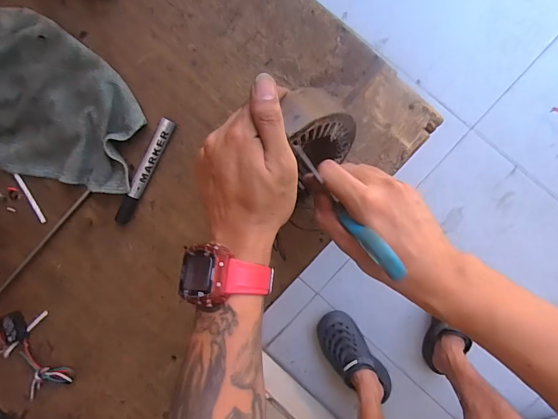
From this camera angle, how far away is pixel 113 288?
18.82 inches

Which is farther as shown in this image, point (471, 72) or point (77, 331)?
point (471, 72)

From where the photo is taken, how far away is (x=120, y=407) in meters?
0.49

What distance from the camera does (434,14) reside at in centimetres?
97.7

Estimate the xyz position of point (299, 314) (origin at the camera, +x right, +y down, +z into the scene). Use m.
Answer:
(0.061, 0.304, 1.120)

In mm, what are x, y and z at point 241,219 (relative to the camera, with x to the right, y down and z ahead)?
(-29, 8, 291)

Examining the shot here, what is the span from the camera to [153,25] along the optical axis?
1.437 feet

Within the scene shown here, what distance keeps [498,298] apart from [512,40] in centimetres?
92.8

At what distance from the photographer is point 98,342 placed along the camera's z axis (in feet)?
1.61

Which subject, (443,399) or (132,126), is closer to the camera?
(132,126)

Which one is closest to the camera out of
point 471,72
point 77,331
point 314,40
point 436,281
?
point 436,281

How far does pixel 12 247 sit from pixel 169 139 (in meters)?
0.26

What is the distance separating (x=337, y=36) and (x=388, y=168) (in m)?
0.15

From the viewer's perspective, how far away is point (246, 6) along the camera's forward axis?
418mm

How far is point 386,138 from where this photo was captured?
40.5cm

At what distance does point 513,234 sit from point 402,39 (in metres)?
0.59

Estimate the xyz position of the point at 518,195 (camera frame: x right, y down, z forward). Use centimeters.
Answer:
(62.1, -3.8, 99.0)

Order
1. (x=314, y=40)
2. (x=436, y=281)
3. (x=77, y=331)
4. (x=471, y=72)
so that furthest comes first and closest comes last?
1. (x=471, y=72)
2. (x=77, y=331)
3. (x=314, y=40)
4. (x=436, y=281)

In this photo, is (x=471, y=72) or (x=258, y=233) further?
(x=471, y=72)

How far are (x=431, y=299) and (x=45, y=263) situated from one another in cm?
45.7

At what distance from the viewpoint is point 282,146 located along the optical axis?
28.0 cm

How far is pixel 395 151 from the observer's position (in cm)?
40.6

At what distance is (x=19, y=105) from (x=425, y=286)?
0.49m
